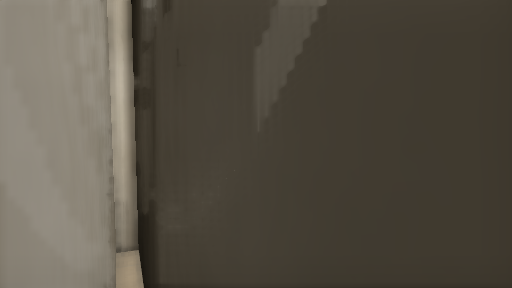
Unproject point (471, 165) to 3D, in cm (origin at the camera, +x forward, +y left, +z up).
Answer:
(7.3, -4.6, -0.5)

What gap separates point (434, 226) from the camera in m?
0.082

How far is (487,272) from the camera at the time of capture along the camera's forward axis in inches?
2.78

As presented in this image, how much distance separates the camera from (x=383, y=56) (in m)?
0.096

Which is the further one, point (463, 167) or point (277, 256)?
point (277, 256)

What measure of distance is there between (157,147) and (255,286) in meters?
0.525

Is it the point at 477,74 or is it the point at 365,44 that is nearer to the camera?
the point at 477,74

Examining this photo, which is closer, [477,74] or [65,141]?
[477,74]

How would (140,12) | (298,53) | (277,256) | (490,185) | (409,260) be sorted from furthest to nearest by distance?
(140,12), (277,256), (298,53), (409,260), (490,185)

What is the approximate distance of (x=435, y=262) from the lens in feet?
0.270

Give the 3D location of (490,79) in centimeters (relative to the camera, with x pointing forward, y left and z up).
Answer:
(6.9, -4.7, 1.3)

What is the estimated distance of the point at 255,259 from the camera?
195mm

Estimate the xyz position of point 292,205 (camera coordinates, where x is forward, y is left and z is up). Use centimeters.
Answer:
(15.0, -1.6, -2.7)

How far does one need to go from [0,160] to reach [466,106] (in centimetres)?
11.7

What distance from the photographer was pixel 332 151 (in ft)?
0.396

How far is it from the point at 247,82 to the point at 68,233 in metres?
0.141

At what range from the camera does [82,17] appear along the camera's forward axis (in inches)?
13.50

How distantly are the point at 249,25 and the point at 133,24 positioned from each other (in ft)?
4.541

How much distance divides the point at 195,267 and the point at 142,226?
100.1 cm

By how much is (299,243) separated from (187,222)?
271 millimetres

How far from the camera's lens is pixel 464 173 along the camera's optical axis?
75 millimetres

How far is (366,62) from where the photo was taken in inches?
4.04

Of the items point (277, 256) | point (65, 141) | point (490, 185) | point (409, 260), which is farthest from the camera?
point (65, 141)
